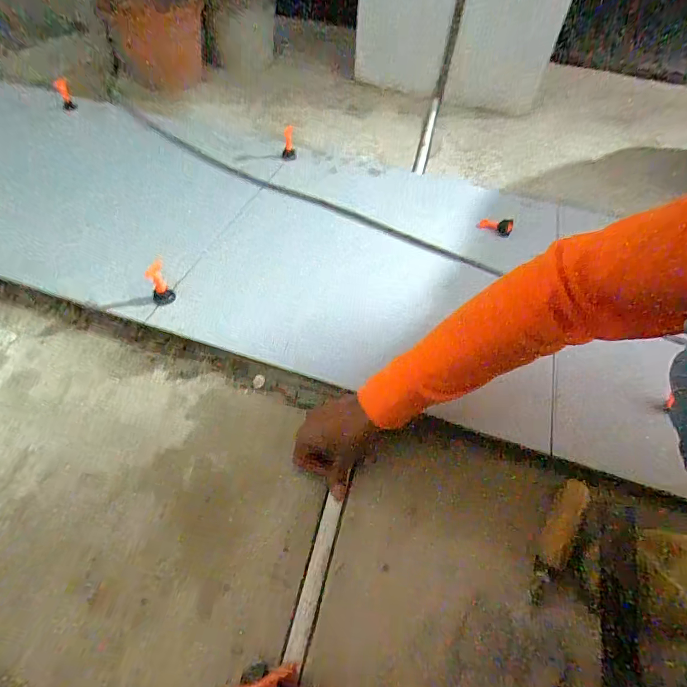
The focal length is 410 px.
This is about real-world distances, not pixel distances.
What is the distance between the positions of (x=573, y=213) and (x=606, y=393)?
0.44 m

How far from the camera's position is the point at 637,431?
60.2 cm

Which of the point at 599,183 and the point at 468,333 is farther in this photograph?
the point at 599,183

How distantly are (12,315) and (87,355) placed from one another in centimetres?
16.8

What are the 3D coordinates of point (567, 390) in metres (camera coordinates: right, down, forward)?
(0.342, 0.071, 0.624)

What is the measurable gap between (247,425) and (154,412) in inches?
5.28

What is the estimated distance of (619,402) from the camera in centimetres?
60.3

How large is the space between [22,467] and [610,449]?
81.7cm

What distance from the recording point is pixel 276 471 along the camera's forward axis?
20.67 inches

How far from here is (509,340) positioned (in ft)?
1.44

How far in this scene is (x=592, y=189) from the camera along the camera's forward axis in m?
0.82

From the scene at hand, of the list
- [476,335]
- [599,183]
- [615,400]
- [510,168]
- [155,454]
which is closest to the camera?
[476,335]

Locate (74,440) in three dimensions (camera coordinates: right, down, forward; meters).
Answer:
(-0.355, 0.129, 0.540)

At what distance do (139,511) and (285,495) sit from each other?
0.570ft

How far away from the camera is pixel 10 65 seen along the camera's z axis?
0.47 m

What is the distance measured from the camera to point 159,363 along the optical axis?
60.9 centimetres

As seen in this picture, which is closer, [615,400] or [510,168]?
[615,400]

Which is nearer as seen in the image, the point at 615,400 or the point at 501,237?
the point at 615,400

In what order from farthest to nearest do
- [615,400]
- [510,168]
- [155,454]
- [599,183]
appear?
1. [599,183]
2. [510,168]
3. [615,400]
4. [155,454]

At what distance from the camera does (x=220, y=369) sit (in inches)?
24.17

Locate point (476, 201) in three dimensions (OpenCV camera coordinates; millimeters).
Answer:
(270, -289, 833)

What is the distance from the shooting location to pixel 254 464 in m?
0.53

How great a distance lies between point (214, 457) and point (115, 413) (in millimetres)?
159
